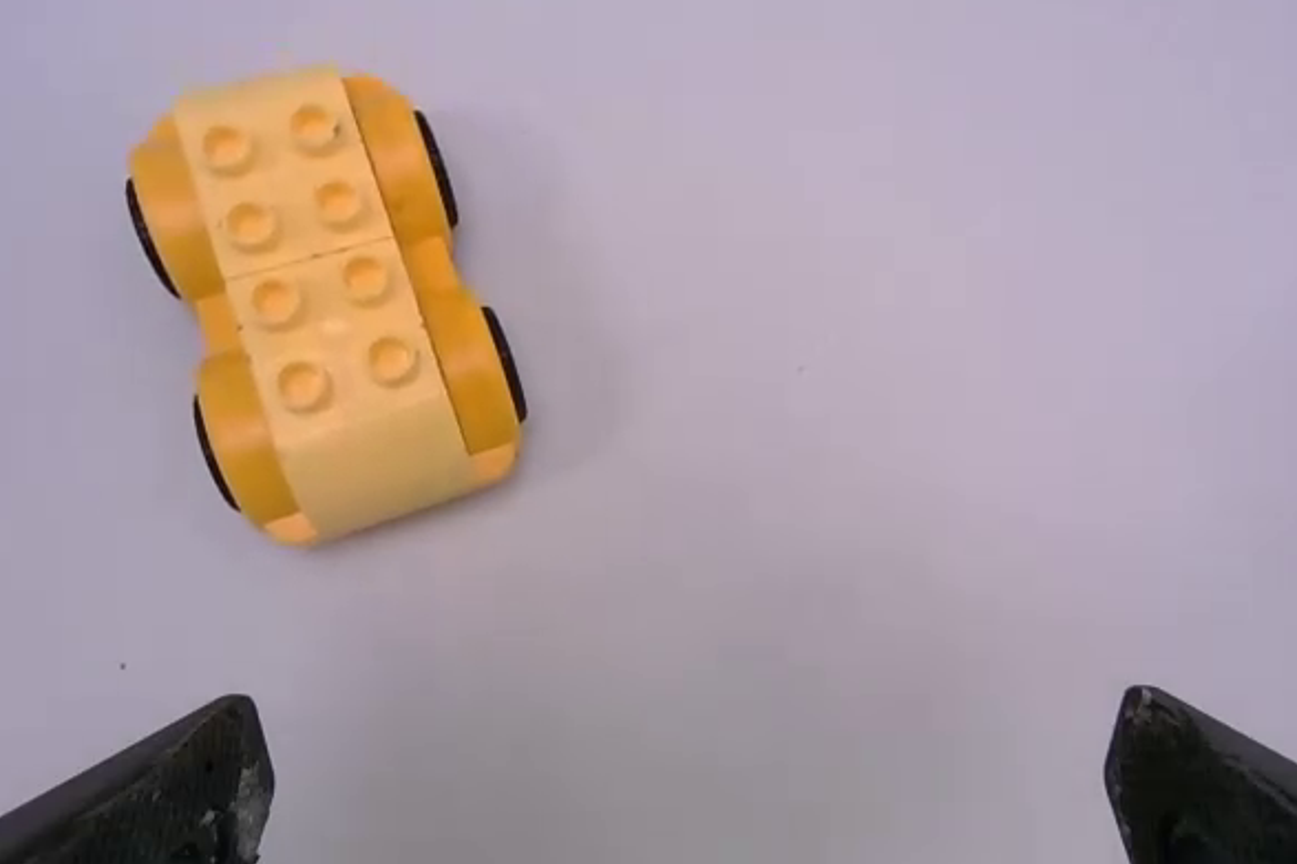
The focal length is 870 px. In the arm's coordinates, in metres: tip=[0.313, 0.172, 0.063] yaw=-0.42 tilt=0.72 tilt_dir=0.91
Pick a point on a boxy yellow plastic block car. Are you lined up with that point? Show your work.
Boxy yellow plastic block car: at (361, 401)
Going straight down, the gripper lands at: (600, 689)
Offset right in the picture ≈ -0.048 m
Offset up in the picture ≈ 0.053 m
Picture right, in the arm's axes = (cos(yaw), sin(yaw)) = (cos(-0.42), sin(-0.42)) = (0.913, -0.408)
Picture up, in the arm's axes = (-sin(yaw), cos(yaw)) = (0.408, 0.913)
Move = offset right × picture right + offset up × picture up = -0.048 × (0.913, -0.408) + 0.053 × (0.408, 0.913) = (-0.022, 0.068) m
New position = tip + move = (0.313, 0.172) + (-0.022, 0.068) = (0.291, 0.240) m
Distance to move = √((-0.022)² + 0.068²) = 0.071 m
Lined up (within 0.02 m)? 0.071 ≥ 0.02, so no
